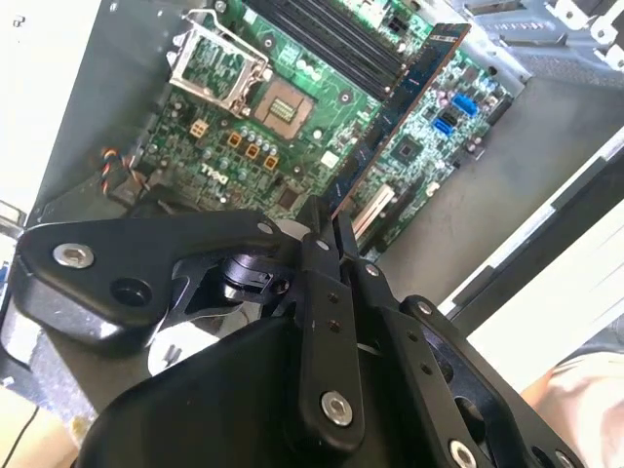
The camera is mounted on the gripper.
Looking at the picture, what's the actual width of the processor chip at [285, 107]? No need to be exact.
About 4 cm.

